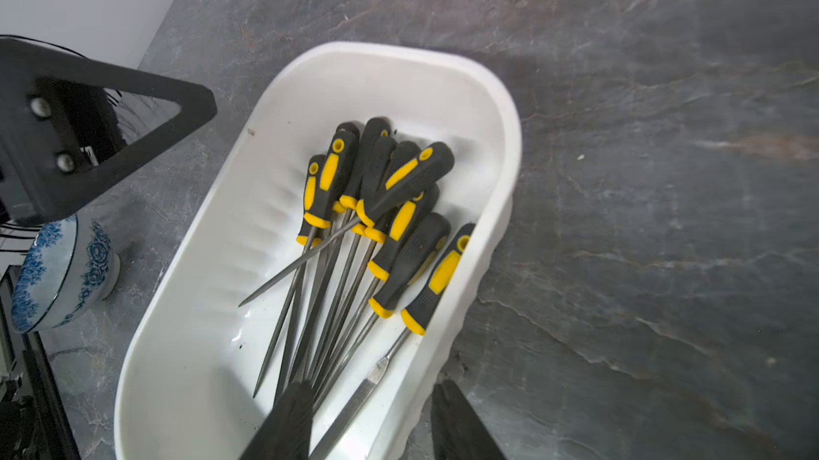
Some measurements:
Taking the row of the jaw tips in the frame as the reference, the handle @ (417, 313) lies above it.
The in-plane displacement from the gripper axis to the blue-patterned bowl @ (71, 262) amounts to 274 mm left and 86 mm down.
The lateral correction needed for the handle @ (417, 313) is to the right.
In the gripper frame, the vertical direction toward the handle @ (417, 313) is down.
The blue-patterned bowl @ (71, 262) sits 340 mm from the gripper's fingertips.
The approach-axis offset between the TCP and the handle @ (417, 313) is 67 mm.
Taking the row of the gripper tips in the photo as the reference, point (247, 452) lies below it.
